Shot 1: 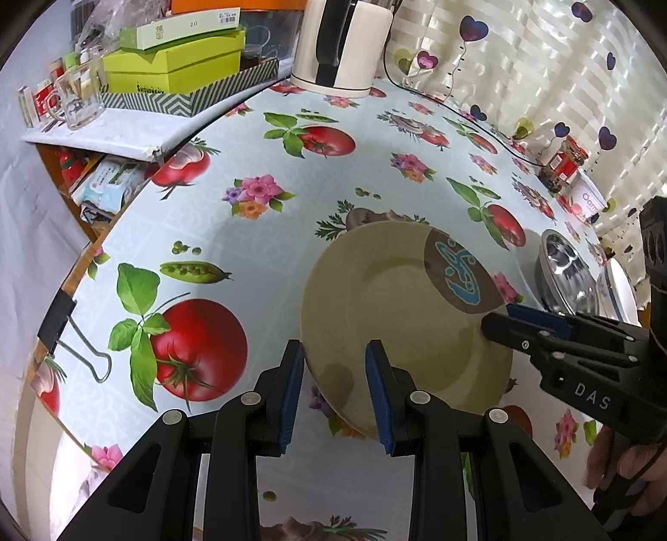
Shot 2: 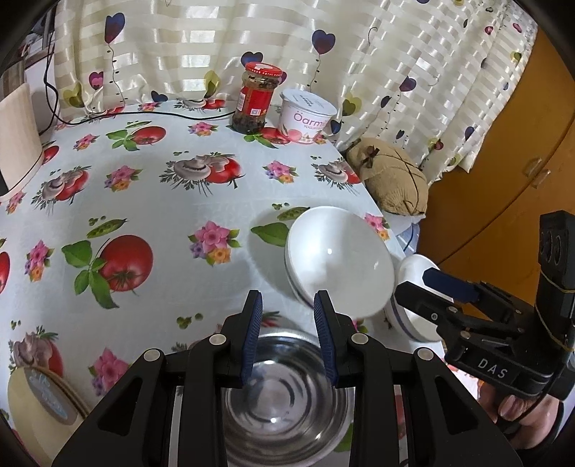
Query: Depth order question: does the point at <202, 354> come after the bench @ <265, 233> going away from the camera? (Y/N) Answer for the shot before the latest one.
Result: N
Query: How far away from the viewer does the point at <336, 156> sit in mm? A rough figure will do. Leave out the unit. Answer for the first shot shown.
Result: 263
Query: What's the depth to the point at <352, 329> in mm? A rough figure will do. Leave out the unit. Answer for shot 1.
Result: 136
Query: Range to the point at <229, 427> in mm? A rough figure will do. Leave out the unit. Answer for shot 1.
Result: 61
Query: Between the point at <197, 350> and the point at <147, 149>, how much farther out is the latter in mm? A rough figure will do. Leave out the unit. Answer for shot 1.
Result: 86
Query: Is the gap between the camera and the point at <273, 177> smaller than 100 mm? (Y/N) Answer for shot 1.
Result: N
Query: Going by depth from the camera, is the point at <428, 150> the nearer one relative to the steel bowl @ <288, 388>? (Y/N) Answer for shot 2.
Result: N
